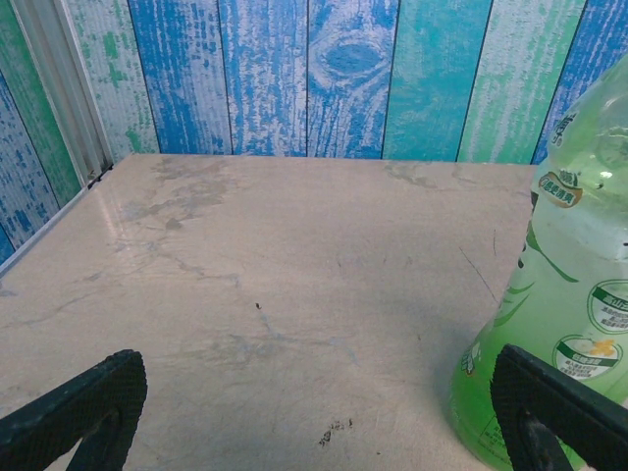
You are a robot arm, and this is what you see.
The spot at (96, 53) is how far from the camera?
0.430 metres
depth from camera for the green bottle at (559, 323)
0.129 metres
In terms of depth, which comes first from the camera: the spot at (323, 29) or the spot at (442, 375)?
the spot at (442, 375)
If you stretched a string from the spot at (243, 44) straight to the green bottle at (559, 323), how long would it be?
0.413 metres
is the spot at (3, 202) behind the spot at (129, 353) depth-wise
yes
What's the camera's distance to the spot at (120, 168)?
0.443 metres
